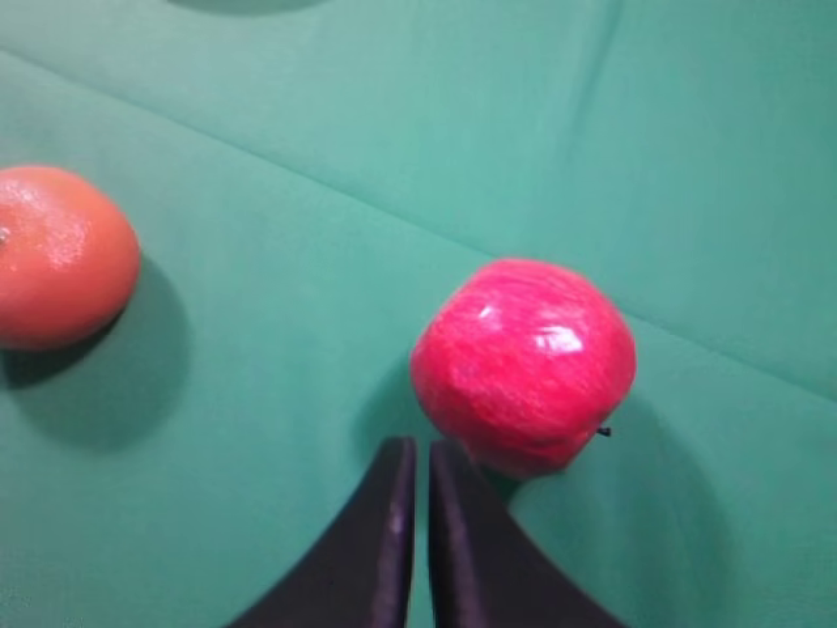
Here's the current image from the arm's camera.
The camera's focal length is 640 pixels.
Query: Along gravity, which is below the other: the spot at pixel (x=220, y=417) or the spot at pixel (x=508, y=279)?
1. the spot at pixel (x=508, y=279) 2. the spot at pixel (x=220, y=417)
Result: 2
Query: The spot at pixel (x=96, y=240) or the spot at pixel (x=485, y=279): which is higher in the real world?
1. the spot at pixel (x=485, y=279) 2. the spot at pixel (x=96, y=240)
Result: 1
